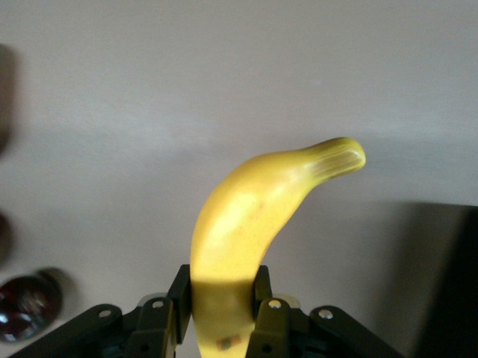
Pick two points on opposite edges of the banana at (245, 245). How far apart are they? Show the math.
Actual size ≈ 10.3 cm
Edge pixels: (194, 327), (307, 146)
Apparent size = √((307 − 194)² + (327 − 146)²) = 213 px
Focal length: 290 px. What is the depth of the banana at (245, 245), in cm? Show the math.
Depth = focal length × actual size ÷ apparent size = 290 × 10.3 ÷ 213 = 14.0 cm
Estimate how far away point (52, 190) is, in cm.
29.1
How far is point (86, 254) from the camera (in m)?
0.30
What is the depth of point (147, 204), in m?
0.29
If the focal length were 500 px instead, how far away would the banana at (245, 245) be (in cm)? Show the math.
Depth = focal length × actual size ÷ apparent size = 500 × 10.3 ÷ 213 = 24.2 cm
